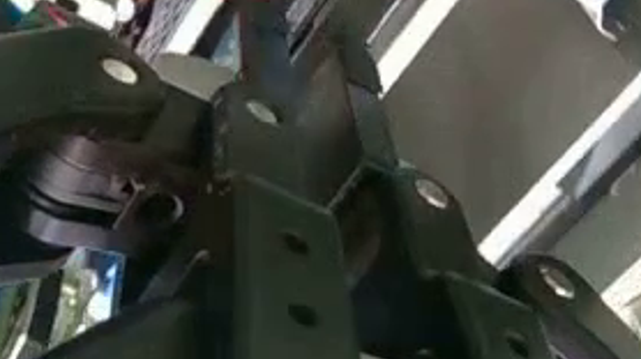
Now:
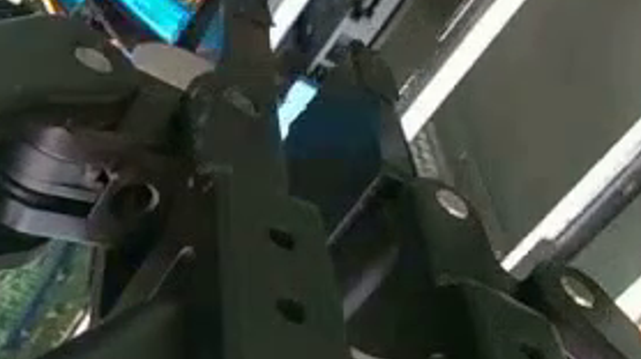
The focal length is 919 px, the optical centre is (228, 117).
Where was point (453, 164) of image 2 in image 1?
hidden
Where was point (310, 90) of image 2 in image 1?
hidden
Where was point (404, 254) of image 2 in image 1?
on the gripper
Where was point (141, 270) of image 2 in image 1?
on the gripper
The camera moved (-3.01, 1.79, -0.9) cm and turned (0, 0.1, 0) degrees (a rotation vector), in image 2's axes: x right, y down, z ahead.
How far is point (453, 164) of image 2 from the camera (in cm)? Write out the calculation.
Match in image 1: hidden, so can't triangulate
Depth ~ 30.9 cm
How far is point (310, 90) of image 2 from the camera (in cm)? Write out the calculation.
Match in image 1: hidden, so can't triangulate
Depth ~ 20.8 cm
